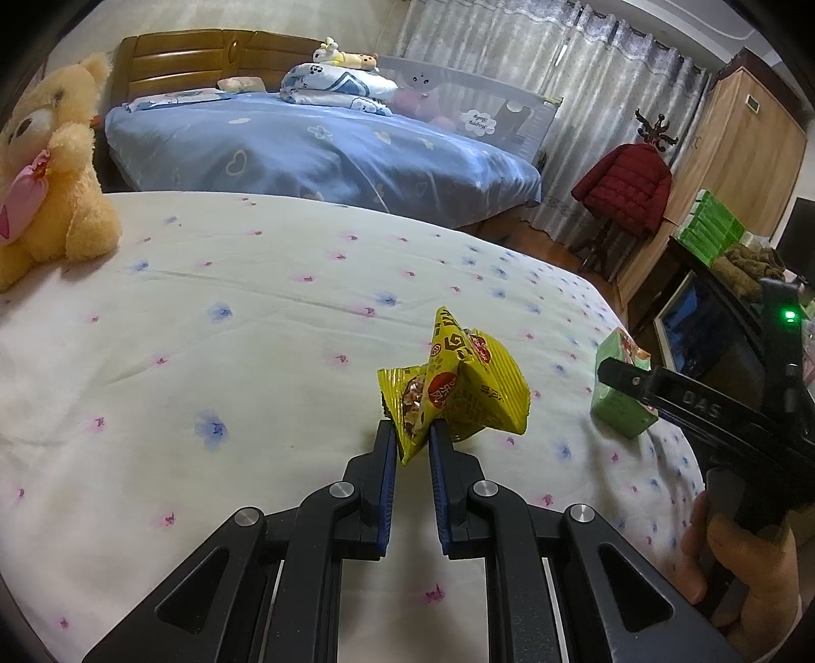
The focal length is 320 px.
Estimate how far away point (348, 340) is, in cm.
18.5
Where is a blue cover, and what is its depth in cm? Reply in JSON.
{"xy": [253, 141], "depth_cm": 33.2}
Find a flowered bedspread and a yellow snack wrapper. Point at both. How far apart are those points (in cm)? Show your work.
Flowered bedspread: at (193, 376), depth ~ 13.5 cm
Yellow snack wrapper: at (471, 383), depth ~ 12.0 cm
Difference in the image plane ~ 13.4 cm
Depth difference = 13.5 - 12.0 = 1.5 cm
Total distance = sqrt(difference in the image plane**2 + depth difference**2) = sqrt(13.4**2 + 1.5**2) = 13.5 cm
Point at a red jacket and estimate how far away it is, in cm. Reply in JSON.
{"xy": [626, 187], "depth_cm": 154.3}
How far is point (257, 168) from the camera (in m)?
0.321
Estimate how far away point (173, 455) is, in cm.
10.5
